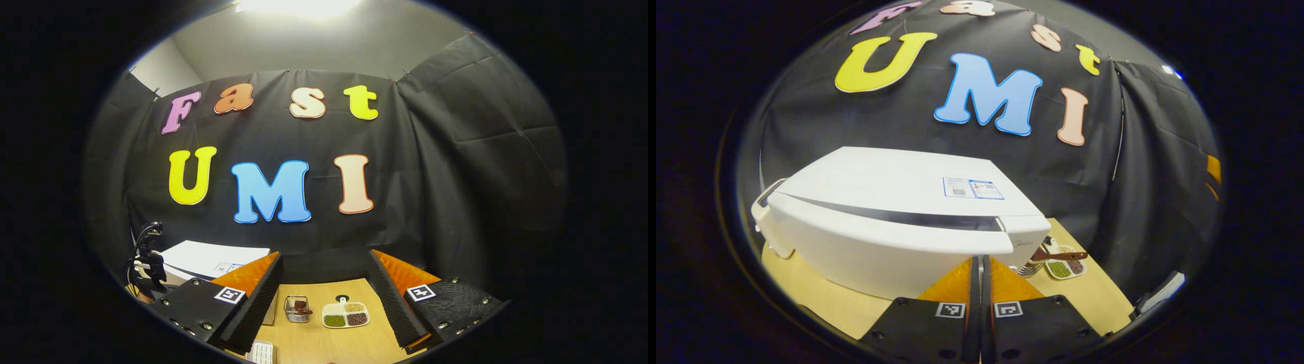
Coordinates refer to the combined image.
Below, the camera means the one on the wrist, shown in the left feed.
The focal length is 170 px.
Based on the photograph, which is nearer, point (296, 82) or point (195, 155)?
point (195, 155)

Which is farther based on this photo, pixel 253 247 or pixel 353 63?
pixel 353 63

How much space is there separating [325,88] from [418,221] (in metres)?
0.923

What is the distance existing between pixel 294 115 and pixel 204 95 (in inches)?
23.67

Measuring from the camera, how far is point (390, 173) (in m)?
0.759

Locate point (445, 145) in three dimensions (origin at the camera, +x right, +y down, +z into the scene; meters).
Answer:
(0.538, -0.185, 0.562)

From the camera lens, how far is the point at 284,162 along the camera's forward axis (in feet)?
2.282

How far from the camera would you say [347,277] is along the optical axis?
2.214 ft

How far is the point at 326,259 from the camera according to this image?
2.218ft

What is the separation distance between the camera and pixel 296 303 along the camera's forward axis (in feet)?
1.303

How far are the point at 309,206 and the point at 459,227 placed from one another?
0.670 metres

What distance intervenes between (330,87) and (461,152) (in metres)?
0.764

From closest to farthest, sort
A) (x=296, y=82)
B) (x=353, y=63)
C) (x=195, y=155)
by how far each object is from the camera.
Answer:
(x=195, y=155)
(x=296, y=82)
(x=353, y=63)

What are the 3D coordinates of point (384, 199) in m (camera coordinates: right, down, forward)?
(0.291, 0.098, 0.746)

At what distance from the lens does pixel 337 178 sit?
0.732m

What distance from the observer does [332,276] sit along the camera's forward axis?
666 millimetres

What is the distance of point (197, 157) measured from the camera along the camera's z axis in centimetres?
59.6
